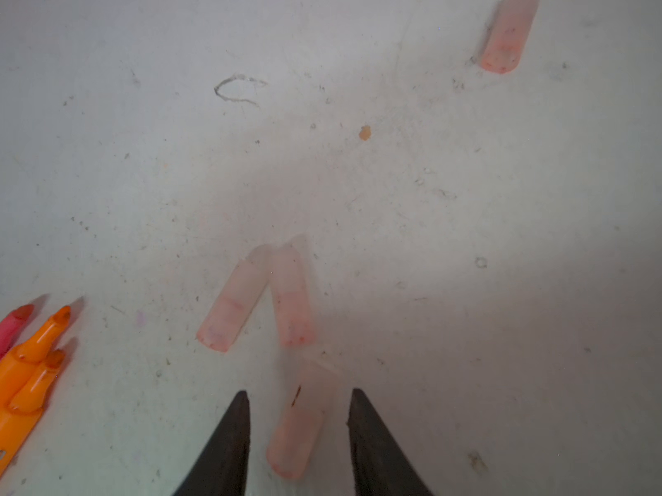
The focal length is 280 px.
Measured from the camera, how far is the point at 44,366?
10.7 centimetres

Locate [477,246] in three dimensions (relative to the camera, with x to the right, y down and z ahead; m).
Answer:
(0.062, -0.001, 0.129)

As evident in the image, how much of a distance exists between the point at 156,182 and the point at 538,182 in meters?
0.184

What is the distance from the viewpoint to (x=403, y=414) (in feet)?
0.372

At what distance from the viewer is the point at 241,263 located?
12.4cm

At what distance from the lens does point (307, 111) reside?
14.7cm

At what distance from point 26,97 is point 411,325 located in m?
0.264

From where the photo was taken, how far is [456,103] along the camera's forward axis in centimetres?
14.6

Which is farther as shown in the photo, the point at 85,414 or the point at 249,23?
the point at 249,23

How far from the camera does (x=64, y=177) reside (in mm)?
141

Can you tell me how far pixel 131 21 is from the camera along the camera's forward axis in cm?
16.7

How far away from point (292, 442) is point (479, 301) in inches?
3.66

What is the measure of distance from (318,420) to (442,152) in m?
0.125

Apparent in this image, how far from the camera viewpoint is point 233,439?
0.069 metres

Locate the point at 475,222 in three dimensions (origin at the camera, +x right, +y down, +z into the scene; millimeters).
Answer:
(62, -10, 132)

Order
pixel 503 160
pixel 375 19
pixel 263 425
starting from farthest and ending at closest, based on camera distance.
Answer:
pixel 375 19 → pixel 503 160 → pixel 263 425

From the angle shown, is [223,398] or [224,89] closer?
[223,398]
